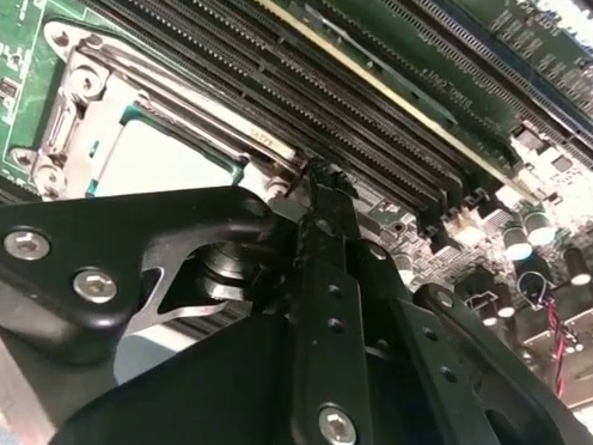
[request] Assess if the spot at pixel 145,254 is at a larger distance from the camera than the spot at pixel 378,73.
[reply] No.
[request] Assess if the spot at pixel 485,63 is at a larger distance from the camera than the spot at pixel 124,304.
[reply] Yes.
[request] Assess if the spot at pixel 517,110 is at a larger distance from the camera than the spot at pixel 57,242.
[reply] Yes.
